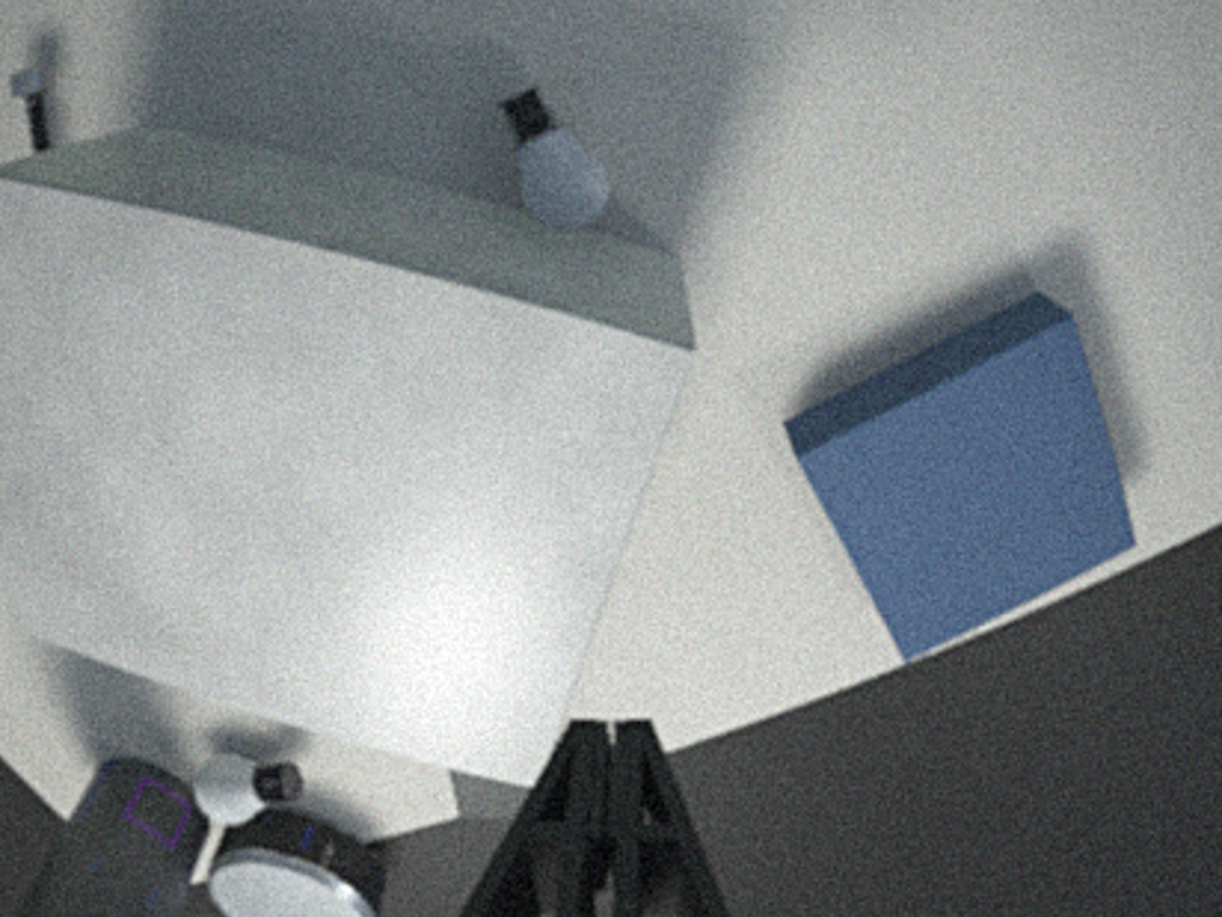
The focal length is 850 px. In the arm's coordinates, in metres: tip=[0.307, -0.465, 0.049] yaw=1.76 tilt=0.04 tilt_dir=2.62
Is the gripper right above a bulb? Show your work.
Bulb: pixel (553, 164)
Going straight down, the gripper lands at: (620, 552)
Gap right in the picture ≈ -0.015 m
Gap up in the picture ≈ 0.077 m
Picture right, in the arm's axes = (cos(yaw), sin(yaw)) = (cos(1.76), sin(1.76)) = (-0.188, 0.982)
Picture up, in the arm's axes = (-sin(yaw), cos(yaw)) = (-0.982, -0.188)
Move = gap right × picture right + gap up × picture up = -0.015 × (-0.188, 0.982) + 0.077 × (-0.982, -0.188) = (-0.073, -0.029) m
New position = tip + move = (0.307, -0.465) + (-0.073, -0.029) = (0.234, -0.494) m
Distance to move = √((-0.073)² + (-0.029)²) = 0.079 m
Lined up (within 0.02 m)? 0.079 ≥ 0.02, so no
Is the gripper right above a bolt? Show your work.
Bolt: pixel (37, 102)
Going straight down, the gripper lands at: (620, 552)
Gap right in the picture ≈ -0.176 m
Gap up in the picture ≈ 0.117 m
Picture right, in the arm's axes = (cos(yaw), sin(yaw)) = (cos(1.76), sin(1.76)) = (-0.188, 0.982)
Picture up, in the arm's axes = (-sin(yaw), cos(yaw)) = (-0.982, -0.188)
Move = gap right × picture right + gap up × picture up = -0.176 × (-0.188, 0.982) + 0.117 × (-0.982, -0.188) = (-0.082, -0.195) m
New position = tip + move = (0.307, -0.465) + (-0.082, -0.195) = (0.225, -0.660) m
Distance to move = √((-0.082)² + (-0.195)²) = 0.212 m
Lined up (within 0.02 m)? 0.212 ≥ 0.02, so no
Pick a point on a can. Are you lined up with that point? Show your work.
Can: pixel (298, 879)
Going straight down, the gripper lands at: (620, 552)
Gap right in the picture ≈ -0.153 m
Gap up in the picture ≈ -0.198 m
Picture right, in the arm's axes = (cos(yaw), sin(yaw)) = (cos(1.76), sin(1.76)) = (-0.188, 0.982)
Picture up, in the arm's axes = (-sin(yaw), cos(yaw)) = (-0.982, -0.188)
Move = gap right × picture right + gap up × picture up = -0.153 × (-0.188, 0.982) + (-0.198) × (-0.982, -0.188) = (0.223, -0.113) m
New position = tip + move = (0.307, -0.465) + (0.223, -0.113) = (0.530, -0.578) m
Distance to move = √(0.223² + (-0.113)²) = 0.250 m
Lined up (within 0.02 m)? 0.250 ≥ 0.02, so no
